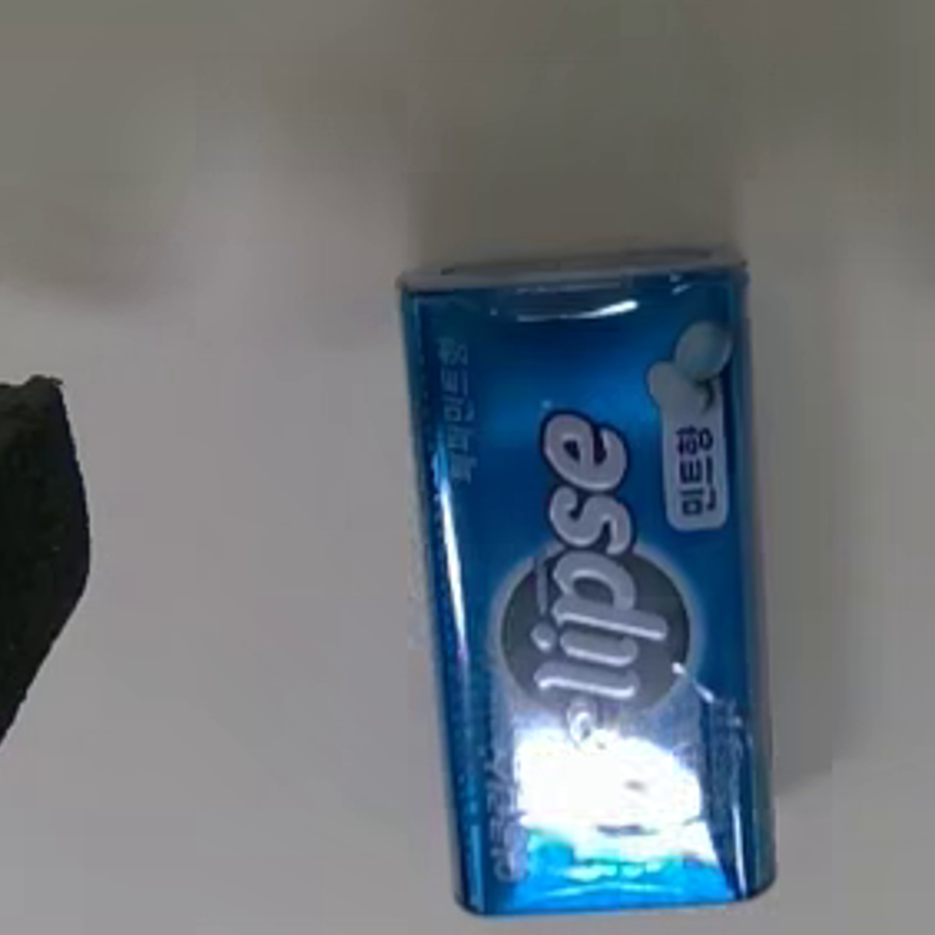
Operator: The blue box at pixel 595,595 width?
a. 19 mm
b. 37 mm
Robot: b. 37 mm
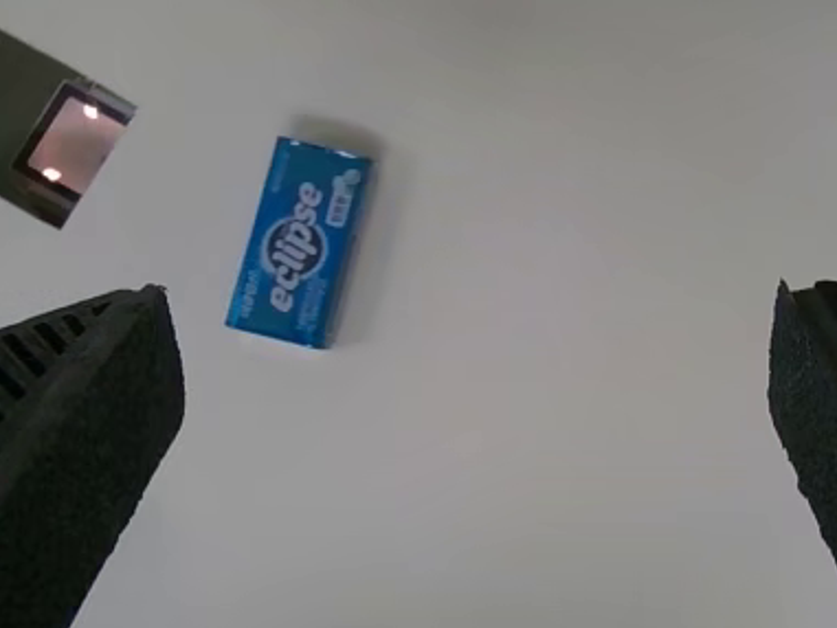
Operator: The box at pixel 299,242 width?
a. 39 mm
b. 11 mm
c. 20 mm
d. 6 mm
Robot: a. 39 mm
